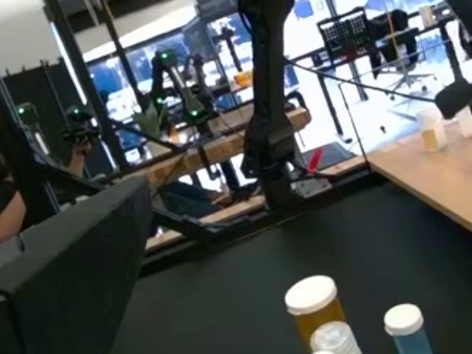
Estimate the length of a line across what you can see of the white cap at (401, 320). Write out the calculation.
Real size: about 2.5 cm
Endpoints: (386, 323), (421, 317)
Apparent size = sqrt((421 - 386)^2 + (323 - 317)^2) = 36 px
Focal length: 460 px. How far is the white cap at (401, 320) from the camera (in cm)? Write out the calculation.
Depth = focal length * real size / apparent size = 460 * 2.5 / 36 = 31.9 cm
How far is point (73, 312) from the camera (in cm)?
7.4
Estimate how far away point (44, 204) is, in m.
0.739
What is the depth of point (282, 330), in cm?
49.2
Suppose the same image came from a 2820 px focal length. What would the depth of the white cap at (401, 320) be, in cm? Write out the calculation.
Depth = focal length * real size / apparent size = 2820 * 2.5 / 36 = 195.8 cm
